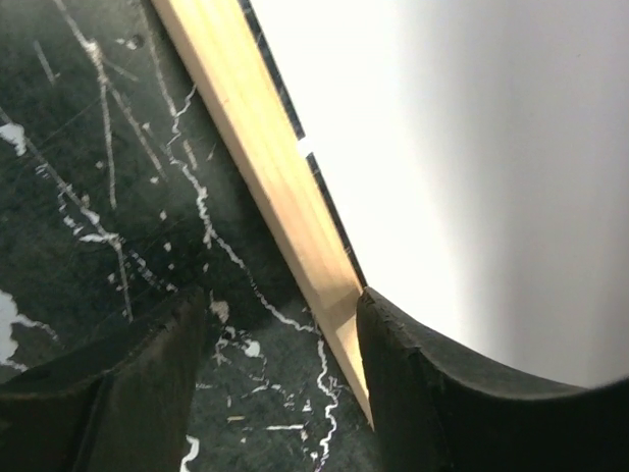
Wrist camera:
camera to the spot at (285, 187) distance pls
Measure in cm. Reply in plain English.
Estimated at 13.2 cm.
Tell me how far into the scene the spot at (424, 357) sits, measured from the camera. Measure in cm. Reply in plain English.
Depth: 8.7 cm.
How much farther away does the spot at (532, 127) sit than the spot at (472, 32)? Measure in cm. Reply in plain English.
2.9 cm more distance.
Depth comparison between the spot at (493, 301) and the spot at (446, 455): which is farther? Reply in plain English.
The spot at (493, 301) is farther.
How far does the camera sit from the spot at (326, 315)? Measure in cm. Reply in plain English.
The camera is 15.7 cm from the spot at (326, 315).
